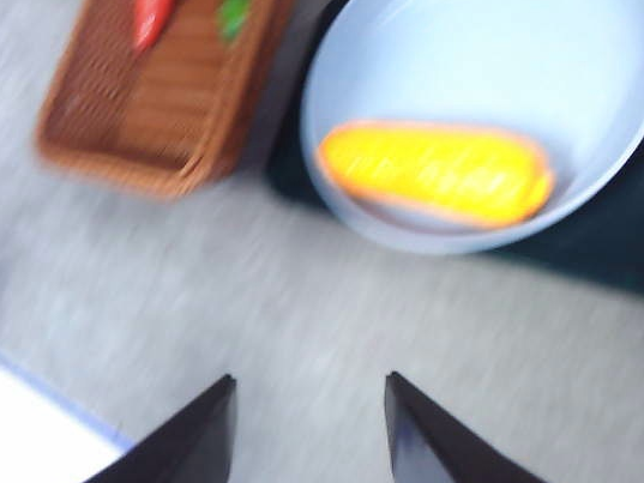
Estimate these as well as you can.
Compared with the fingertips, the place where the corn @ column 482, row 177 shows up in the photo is higher.
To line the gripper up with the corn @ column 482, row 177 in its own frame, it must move 1.3 centimeters up.
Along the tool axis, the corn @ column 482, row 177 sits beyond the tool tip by 16.3 centimeters.
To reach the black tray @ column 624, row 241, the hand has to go right.
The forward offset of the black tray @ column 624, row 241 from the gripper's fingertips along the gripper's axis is 15.2 centimeters.
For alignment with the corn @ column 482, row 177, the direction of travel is right.
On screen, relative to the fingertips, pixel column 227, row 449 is lower.
